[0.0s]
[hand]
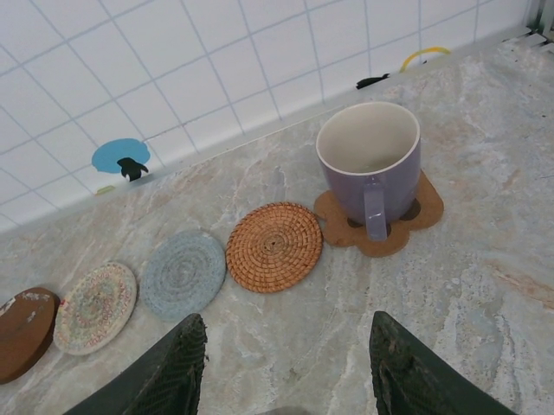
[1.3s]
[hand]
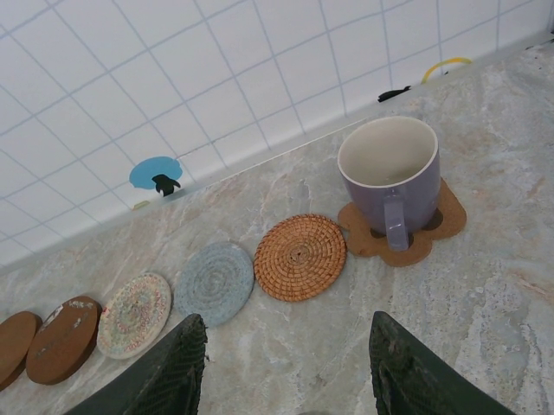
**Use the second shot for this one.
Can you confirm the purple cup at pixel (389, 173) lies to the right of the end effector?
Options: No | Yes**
Yes

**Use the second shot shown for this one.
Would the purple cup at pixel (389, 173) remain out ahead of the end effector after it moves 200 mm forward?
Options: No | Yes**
Yes

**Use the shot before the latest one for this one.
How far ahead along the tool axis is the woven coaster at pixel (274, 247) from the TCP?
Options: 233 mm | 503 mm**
233 mm

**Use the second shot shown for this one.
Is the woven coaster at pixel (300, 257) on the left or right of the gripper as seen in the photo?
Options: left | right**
right

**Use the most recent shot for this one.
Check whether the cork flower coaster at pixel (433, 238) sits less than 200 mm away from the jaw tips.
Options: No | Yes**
No

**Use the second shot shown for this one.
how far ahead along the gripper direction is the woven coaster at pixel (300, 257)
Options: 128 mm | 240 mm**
240 mm

